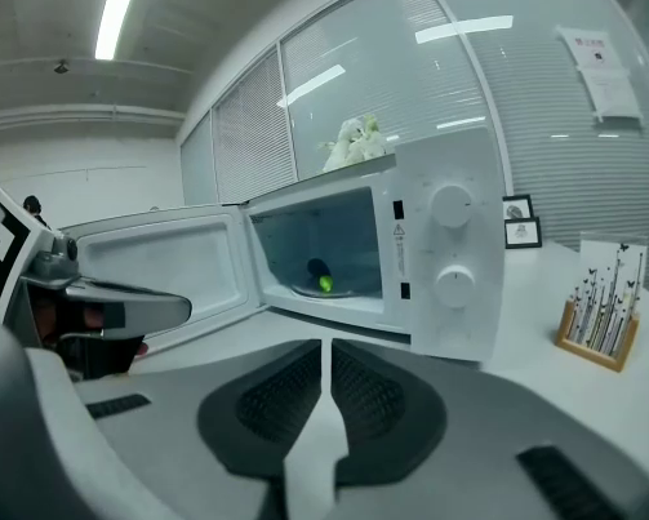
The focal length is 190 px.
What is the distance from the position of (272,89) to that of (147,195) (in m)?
2.21

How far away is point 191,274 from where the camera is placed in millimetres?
333

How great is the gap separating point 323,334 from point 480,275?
0.818 ft

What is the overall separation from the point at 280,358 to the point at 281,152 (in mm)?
1333

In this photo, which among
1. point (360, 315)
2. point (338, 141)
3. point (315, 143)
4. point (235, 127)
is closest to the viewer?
point (360, 315)

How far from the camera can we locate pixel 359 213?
0.54 metres

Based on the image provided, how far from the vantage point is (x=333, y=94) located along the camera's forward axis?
33.89 inches

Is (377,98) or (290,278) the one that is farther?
(377,98)

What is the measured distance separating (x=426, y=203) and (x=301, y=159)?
109.6cm

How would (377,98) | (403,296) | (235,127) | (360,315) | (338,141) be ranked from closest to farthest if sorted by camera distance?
1. (403,296)
2. (360,315)
3. (338,141)
4. (377,98)
5. (235,127)

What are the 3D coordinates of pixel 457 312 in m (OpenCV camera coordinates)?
(0.138, 0.057, 0.179)

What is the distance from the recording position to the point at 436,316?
0.637ft

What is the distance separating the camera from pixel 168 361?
0.26 meters

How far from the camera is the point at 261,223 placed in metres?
0.42

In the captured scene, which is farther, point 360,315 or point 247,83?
point 247,83

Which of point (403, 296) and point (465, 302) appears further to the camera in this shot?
point (403, 296)

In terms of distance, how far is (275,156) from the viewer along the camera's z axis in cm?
119.7

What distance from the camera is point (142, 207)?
1927 millimetres

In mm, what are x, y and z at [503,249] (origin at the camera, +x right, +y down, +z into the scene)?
(163, -7, 141)

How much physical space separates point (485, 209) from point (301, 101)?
128.6cm

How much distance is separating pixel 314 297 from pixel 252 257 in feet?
0.54

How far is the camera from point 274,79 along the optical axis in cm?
104.0

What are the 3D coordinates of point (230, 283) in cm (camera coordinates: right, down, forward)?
(-19.8, 5.1, 38.9)
